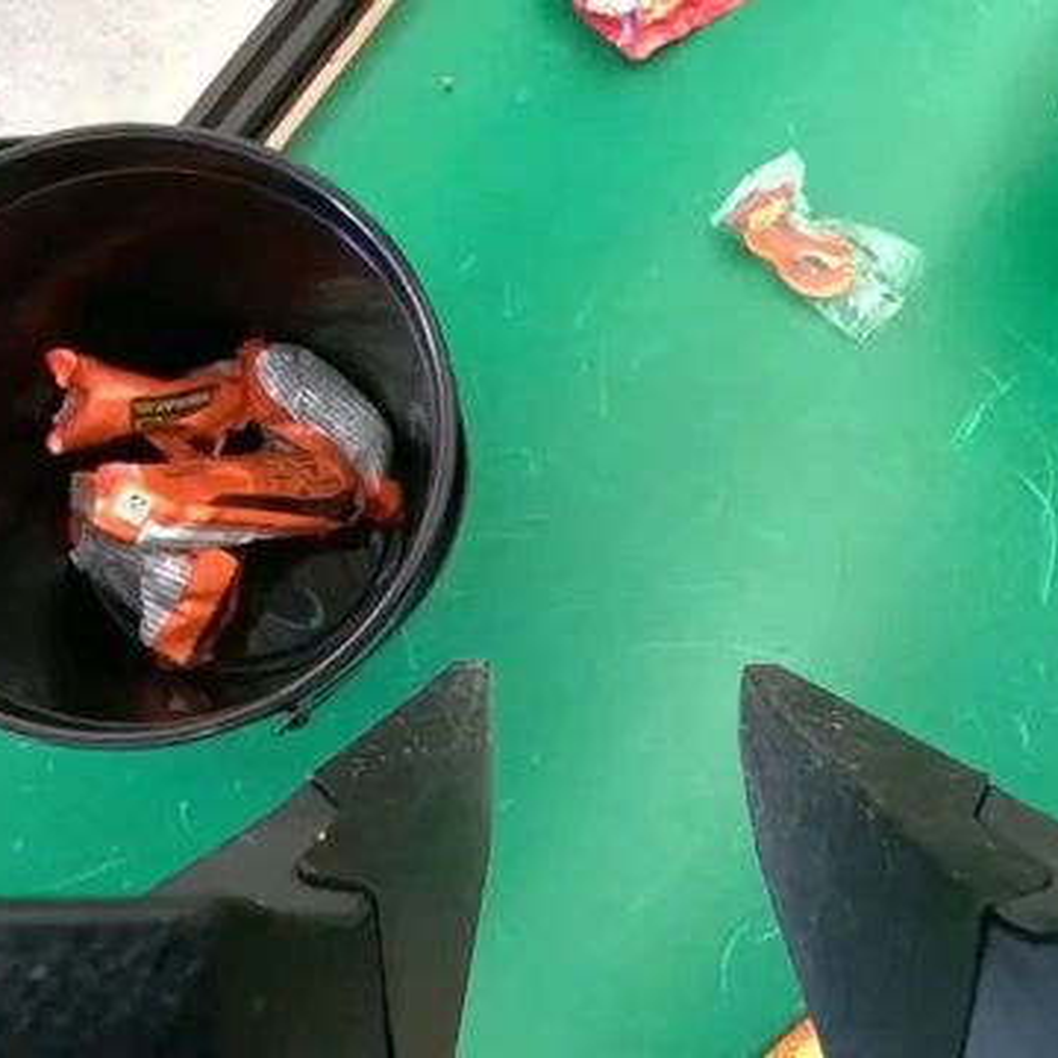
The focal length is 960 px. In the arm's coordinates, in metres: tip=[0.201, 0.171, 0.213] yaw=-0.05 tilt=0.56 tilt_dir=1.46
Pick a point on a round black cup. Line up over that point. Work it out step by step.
Round black cup: pixel (130, 427)
Going straight down, the gripper lands at: (543, 731)
Offset right in the picture: about -0.126 m
Offset up in the picture: about 0.090 m
Picture right, in the arm's axes = (cos(yaw), sin(yaw)) = (cos(-0.05), sin(-0.05)) = (0.999, -0.050)
Picture up, in the arm's axes = (-sin(yaw), cos(yaw)) = (0.050, 0.999)
Move = offset right * picture right + offset up * picture up = -0.126 * (0.999, -0.050) + 0.090 * (0.050, 0.999) = (-0.121, 0.096) m
Target = tip + move = (0.201, 0.171) + (-0.121, 0.096) = (0.080, 0.267) m
Distance to move = sqrt((-0.121)^2 + 0.096^2) = 0.154 m
Lined up before moving (within 0.02 m)? 0.154 >= 0.02, so no
